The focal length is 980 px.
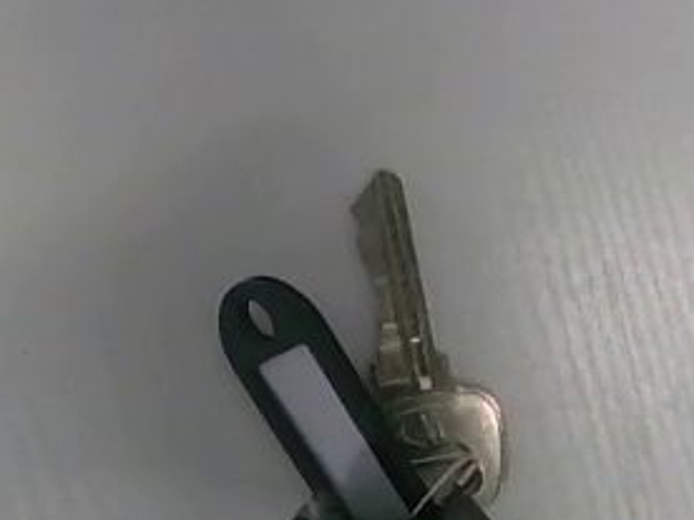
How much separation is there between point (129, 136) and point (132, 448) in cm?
4.7

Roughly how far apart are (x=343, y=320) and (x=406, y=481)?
0.084 ft

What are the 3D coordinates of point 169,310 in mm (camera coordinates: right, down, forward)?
(-26, 8, 148)

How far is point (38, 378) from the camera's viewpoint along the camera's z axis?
0.493 feet

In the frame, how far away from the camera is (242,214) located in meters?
0.15

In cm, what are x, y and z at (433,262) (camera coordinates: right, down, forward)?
(1.3, 0.1, 14.5)

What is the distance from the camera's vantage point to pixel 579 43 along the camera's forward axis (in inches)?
5.55

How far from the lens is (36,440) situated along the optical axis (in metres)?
0.15

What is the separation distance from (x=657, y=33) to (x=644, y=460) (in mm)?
62

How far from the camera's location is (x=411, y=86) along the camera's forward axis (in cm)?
14.3

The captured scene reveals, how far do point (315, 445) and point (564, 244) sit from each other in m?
0.05

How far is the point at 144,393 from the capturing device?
14.9 centimetres

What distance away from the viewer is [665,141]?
0.14 metres

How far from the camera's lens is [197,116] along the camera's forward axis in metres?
0.15
